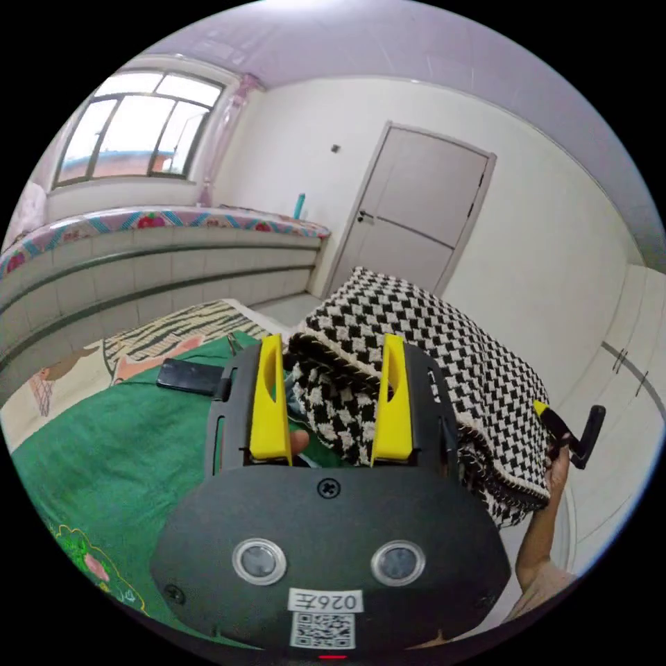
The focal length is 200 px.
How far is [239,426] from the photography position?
0.223 feet

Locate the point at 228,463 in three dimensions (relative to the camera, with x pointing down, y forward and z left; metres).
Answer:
(0.045, 0.056, 0.039)

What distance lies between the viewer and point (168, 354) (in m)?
0.396

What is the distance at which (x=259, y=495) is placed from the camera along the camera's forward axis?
0.043 meters

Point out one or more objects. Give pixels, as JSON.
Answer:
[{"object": "dark phone", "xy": [189, 377]}, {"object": "houndstooth vest", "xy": [475, 374]}, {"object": "green blanket", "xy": [111, 444]}]

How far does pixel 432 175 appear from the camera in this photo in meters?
1.040

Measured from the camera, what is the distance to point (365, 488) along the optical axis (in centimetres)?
4.6

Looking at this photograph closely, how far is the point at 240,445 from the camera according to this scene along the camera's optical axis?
0.062 m

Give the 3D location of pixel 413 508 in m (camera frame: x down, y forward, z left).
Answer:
(0.048, 0.040, -0.022)

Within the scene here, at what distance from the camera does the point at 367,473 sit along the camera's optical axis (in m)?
0.050

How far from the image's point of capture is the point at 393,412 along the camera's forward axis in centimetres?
7.6
